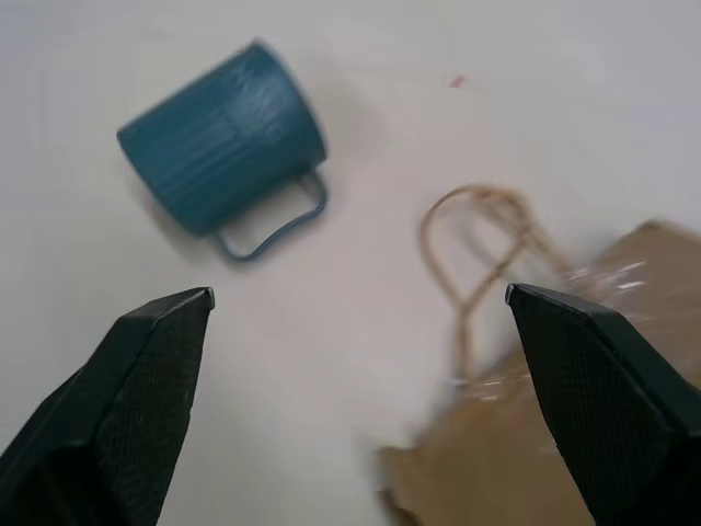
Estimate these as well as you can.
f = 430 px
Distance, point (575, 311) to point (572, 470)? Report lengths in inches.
1.1 inches
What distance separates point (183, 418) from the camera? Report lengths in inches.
3.2 inches
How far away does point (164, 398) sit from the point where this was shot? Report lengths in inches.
2.9 inches
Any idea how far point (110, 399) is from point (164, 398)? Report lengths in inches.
0.6 inches
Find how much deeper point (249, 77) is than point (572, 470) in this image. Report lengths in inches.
5.9 inches
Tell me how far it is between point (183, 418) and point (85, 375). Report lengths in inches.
1.0 inches
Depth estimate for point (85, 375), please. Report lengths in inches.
2.4 inches
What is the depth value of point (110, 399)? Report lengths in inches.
2.3 inches
